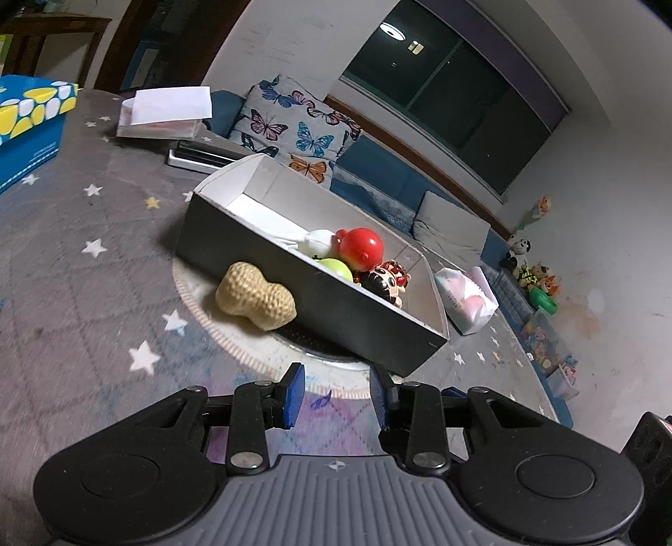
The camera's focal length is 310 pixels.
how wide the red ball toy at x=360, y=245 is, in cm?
5.0 centimeters or so.
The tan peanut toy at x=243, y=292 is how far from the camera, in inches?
Maybe 9.6 inches.
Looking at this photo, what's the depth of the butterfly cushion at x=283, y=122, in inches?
Close to 57.9 inches.
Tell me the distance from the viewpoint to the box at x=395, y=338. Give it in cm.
Depth: 30.8 centimeters.
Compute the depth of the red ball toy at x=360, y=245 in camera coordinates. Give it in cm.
Its depth is about 33.7 centimeters.
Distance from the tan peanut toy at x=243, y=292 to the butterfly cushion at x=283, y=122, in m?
I get 1.551 meters.
